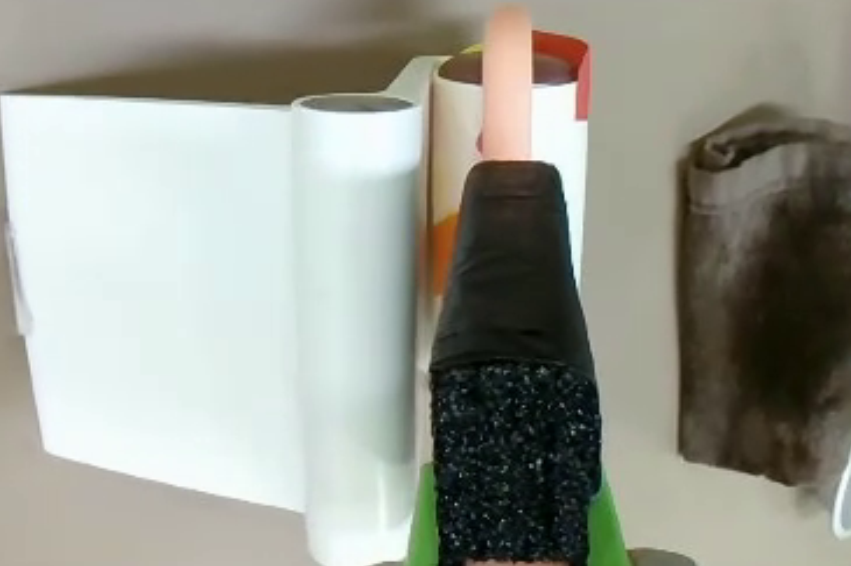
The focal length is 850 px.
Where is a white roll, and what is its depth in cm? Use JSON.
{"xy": [357, 143], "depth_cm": 15.6}
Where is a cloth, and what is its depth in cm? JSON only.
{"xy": [793, 294], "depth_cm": 35.9}
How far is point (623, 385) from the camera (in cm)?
36.3
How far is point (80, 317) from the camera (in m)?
0.203
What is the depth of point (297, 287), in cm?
17.3
